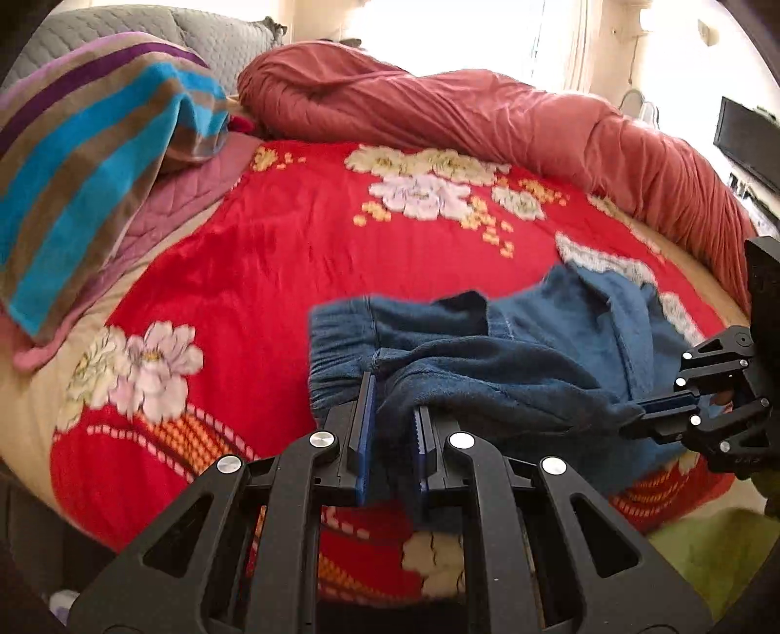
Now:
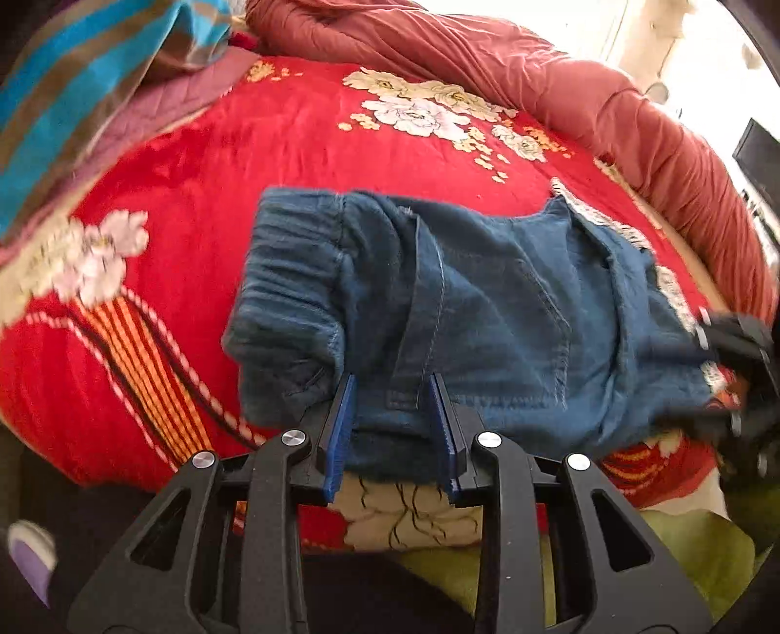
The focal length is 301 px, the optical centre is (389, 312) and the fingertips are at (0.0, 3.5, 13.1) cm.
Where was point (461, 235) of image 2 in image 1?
[478, 320]
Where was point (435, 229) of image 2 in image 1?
[456, 320]
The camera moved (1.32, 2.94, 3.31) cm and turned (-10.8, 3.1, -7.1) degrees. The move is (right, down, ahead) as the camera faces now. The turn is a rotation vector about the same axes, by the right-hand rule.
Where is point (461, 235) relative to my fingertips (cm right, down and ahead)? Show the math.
Same point in image 1: (478, 320)
Lens distortion: too large to triangulate
Depth by eye ≈ 17.0 cm
Right of the camera ≈ 4.3 cm
Down from the camera ≈ -4.5 cm
Offset = (right, down, depth) - fingertips = (4.3, -4.5, 17.0) - (0.0, 3.5, 13.1) = (4.3, -8.0, 3.9) cm
Is that point where the fingertips would close? no
